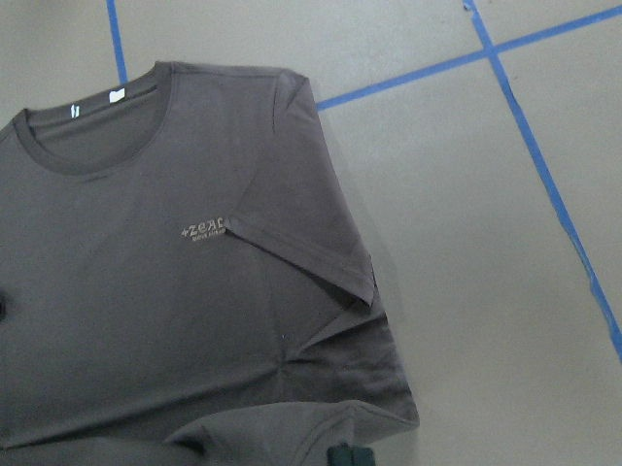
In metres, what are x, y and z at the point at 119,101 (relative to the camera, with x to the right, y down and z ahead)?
(-0.223, -0.151, 0.520)

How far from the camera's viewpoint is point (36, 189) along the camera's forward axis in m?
0.503

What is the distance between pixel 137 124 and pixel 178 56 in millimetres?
95

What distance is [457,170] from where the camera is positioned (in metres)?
0.443

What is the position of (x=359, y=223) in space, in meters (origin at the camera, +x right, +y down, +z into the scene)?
(0.046, -0.008, 0.443)

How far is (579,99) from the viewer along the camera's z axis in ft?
1.454

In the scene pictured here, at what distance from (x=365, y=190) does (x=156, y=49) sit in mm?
308

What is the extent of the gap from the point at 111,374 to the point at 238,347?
0.129 m

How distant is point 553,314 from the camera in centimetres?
39.6

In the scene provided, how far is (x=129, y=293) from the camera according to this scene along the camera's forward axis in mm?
455

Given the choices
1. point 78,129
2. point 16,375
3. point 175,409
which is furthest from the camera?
point 78,129

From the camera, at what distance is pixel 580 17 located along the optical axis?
46.6 centimetres

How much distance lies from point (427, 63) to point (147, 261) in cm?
35.9

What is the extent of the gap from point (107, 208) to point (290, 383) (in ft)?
0.884

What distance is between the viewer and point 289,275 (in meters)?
0.437

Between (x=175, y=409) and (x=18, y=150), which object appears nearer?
(x=175, y=409)

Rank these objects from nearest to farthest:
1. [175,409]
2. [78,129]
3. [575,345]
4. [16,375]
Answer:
[575,345] < [175,409] < [16,375] < [78,129]

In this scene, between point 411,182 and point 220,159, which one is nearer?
point 411,182

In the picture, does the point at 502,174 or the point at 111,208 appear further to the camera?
the point at 111,208

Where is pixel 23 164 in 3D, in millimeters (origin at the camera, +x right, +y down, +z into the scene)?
(-331, -77, 515)

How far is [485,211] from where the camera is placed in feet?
1.406

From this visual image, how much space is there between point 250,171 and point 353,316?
184 mm

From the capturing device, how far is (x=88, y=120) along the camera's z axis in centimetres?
51.8
